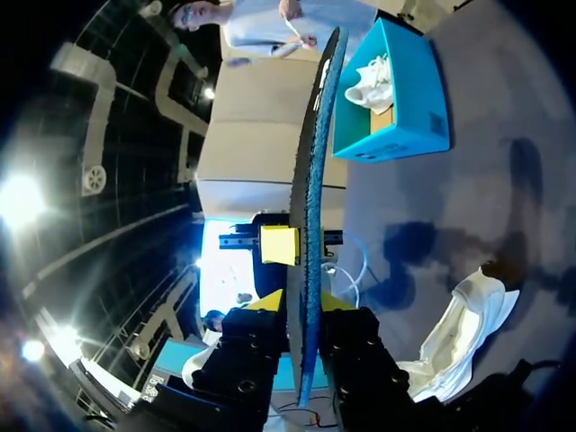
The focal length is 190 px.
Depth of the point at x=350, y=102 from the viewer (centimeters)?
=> The camera is 56.4 centimeters from the point at x=350, y=102.
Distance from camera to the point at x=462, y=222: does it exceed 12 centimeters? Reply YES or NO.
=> YES
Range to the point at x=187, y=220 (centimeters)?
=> The depth is 426.5 centimeters.
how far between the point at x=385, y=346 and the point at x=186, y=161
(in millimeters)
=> Around 5060 millimeters.
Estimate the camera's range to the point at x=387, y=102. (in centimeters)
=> Around 41.4 centimeters.
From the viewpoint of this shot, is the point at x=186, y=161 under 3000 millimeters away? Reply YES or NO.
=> NO
